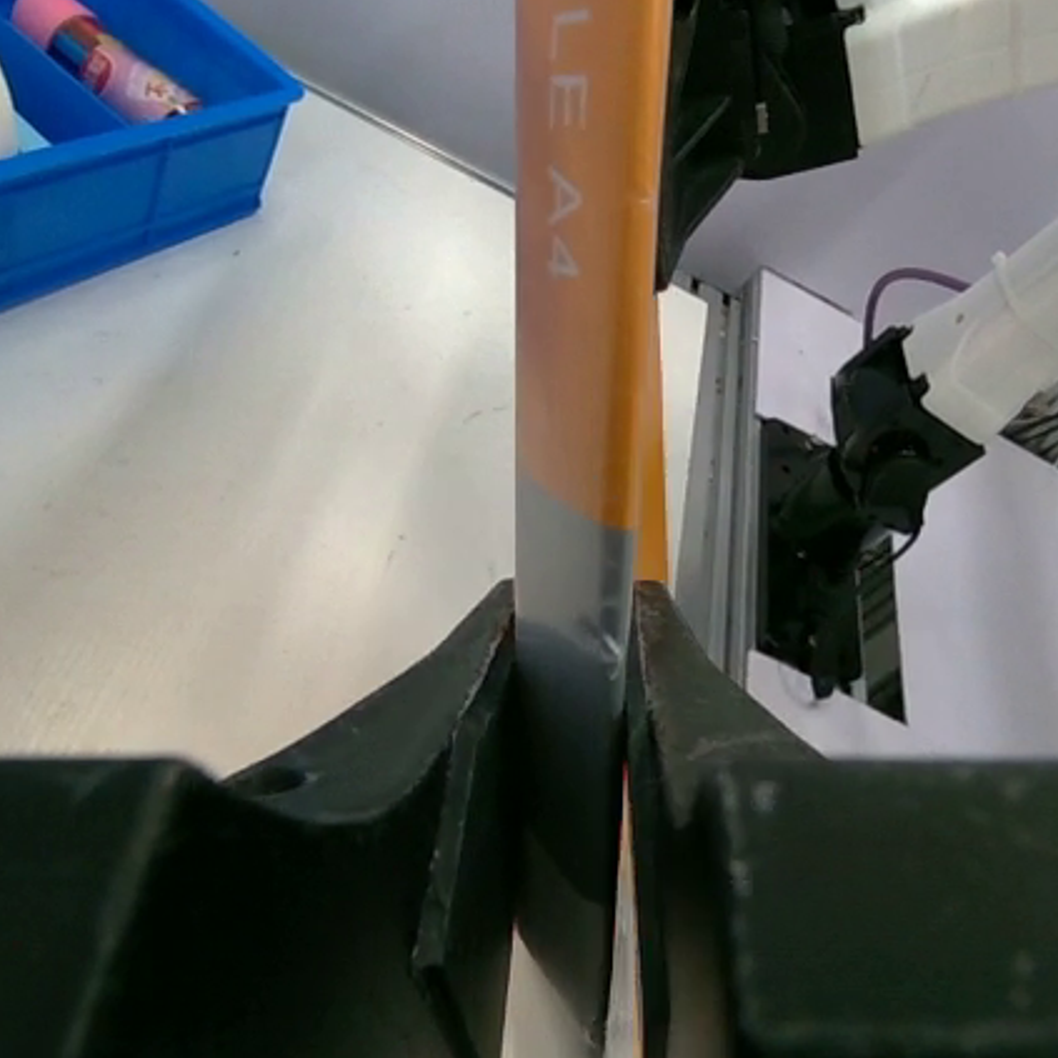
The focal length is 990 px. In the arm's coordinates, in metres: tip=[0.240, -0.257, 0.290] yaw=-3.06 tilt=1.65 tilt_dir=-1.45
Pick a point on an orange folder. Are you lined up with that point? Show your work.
Orange folder: pixel (591, 256)
Where the gripper would land if lowered straight down: (230, 1054)
Gap right in the image ≈ -0.027 m (as if seen from straight overhead; perspective puts the point's pixel right of the landing spot)
Gap up in the image ≈ -0.008 m (as if seen from straight overhead; perspective puts the point's pixel above the landing spot)
Image right, in the arm's axes = (cos(yaw), sin(yaw)) = (cos(-3.06), sin(-3.06)) = (-0.997, -0.082)
Image up, in the arm's axes = (-sin(yaw), cos(yaw)) = (0.082, -0.997)
Move = gap right · image right + gap up · image up = -0.027 · (-0.997, -0.082) + (-0.008) · (0.082, -0.997) = (0.026, 0.010) m
Target = tip + move = (0.240, -0.257) + (0.026, 0.010) = (0.266, -0.247) m
Distance to move = √(0.026² + 0.010²) = 0.028 m
Lined up (within 0.02 m)? 0.028 ≥ 0.02, so no
